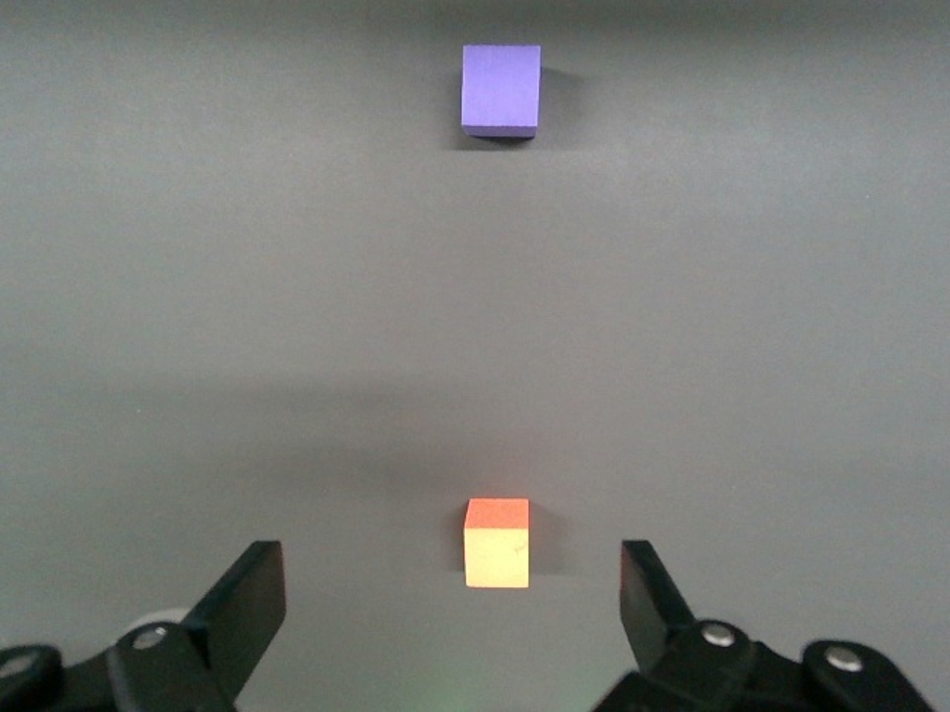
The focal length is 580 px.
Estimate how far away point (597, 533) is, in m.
0.597
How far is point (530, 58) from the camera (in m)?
0.449
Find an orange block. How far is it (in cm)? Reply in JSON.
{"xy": [496, 542], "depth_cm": 54.8}
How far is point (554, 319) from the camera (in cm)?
55.1
